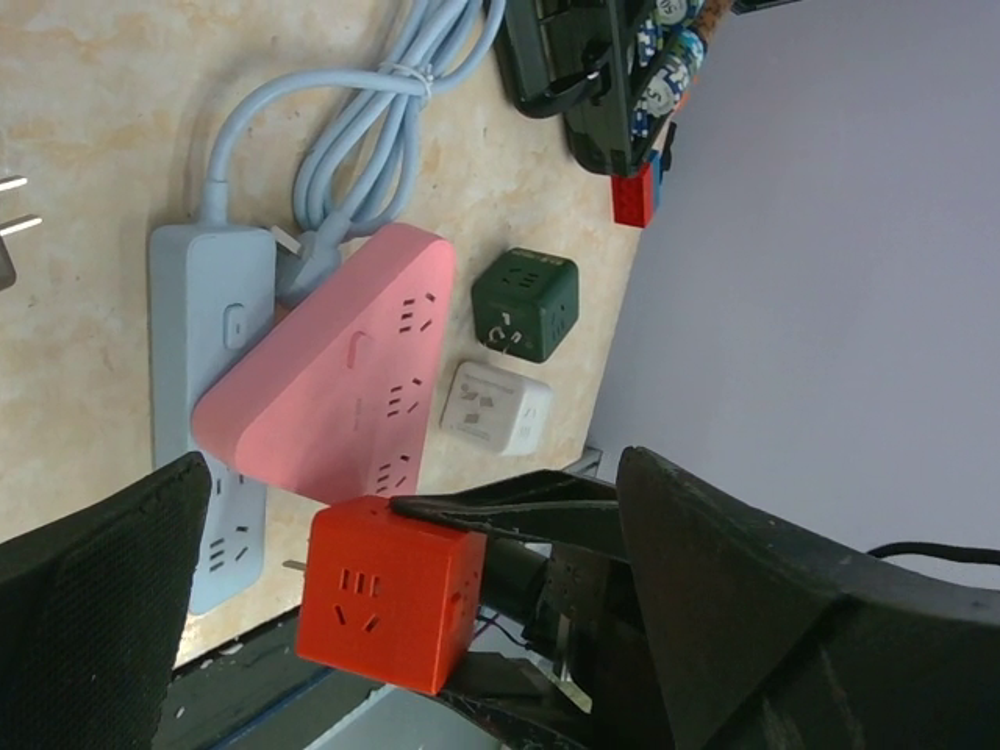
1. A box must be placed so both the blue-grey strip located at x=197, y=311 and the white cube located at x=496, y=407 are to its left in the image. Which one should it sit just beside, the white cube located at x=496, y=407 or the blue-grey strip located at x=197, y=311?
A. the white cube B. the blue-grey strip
A
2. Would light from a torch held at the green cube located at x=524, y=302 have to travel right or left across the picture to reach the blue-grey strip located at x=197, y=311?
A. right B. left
B
